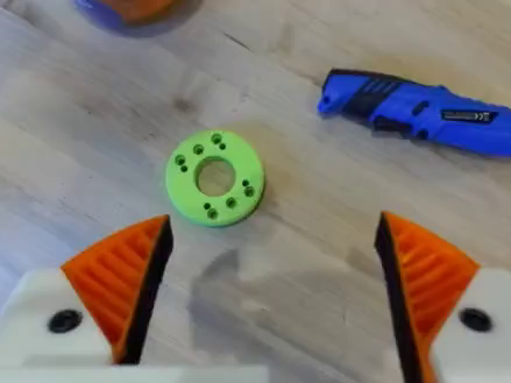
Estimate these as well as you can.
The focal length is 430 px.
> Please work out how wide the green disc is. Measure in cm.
8.6 cm
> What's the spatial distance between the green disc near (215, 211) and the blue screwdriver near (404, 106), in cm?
19.3 cm
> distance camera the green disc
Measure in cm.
38.3 cm
